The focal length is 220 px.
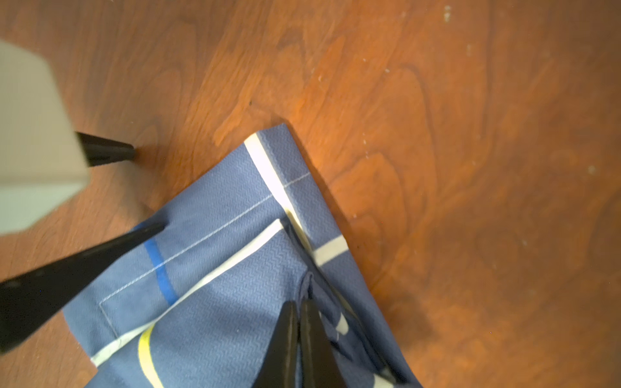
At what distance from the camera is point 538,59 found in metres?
0.095

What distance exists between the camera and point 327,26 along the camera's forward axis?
0.111m

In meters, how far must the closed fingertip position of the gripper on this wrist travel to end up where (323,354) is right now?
0.029

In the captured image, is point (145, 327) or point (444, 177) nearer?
point (444, 177)

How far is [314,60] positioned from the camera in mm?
114

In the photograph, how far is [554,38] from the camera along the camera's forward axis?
3.64 inches

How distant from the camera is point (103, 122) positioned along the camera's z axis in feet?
0.488

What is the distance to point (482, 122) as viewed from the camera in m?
0.101

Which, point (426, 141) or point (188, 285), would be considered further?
point (188, 285)

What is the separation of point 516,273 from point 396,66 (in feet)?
0.364

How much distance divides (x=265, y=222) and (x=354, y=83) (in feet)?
0.276

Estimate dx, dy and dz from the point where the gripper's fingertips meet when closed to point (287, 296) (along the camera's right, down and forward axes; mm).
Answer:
(-9, 0, 19)

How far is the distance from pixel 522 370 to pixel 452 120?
0.404 ft

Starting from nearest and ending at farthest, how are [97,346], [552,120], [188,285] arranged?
1. [552,120]
2. [188,285]
3. [97,346]

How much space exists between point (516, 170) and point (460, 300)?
0.214ft

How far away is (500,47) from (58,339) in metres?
0.358

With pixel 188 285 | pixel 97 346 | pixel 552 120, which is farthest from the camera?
pixel 97 346

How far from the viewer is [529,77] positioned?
96 millimetres

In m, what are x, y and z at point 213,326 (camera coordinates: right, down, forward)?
(-0.050, 0.070, 0.121)

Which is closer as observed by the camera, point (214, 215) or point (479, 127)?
point (479, 127)

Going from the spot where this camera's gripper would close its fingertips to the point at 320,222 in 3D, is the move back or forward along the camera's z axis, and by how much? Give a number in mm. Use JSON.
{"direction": "forward", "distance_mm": 23}

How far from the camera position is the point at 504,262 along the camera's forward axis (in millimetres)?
106

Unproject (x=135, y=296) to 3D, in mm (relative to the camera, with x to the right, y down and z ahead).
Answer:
(-117, 68, 152)

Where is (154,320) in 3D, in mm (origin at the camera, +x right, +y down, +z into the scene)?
(-100, 81, 147)

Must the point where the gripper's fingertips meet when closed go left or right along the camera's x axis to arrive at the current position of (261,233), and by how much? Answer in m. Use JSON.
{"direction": "left", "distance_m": 0.024}

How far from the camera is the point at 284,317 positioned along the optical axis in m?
0.082

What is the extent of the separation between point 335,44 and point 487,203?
0.105 metres
